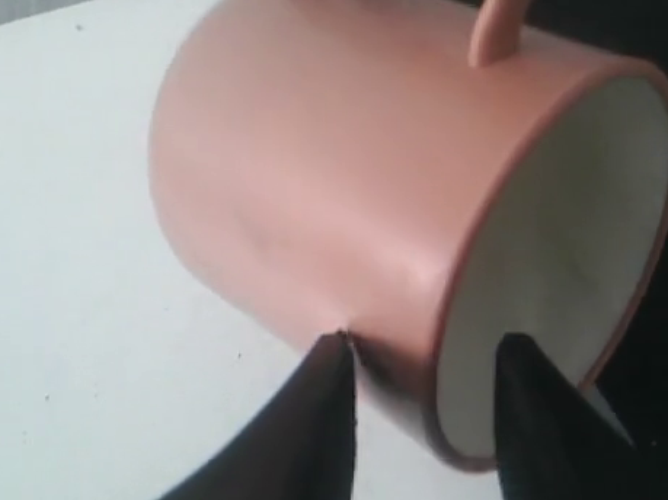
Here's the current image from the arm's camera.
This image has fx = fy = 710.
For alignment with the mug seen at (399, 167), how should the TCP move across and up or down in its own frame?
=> left 0.4 cm / up 3.5 cm
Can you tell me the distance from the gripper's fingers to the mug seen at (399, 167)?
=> 3.7 cm
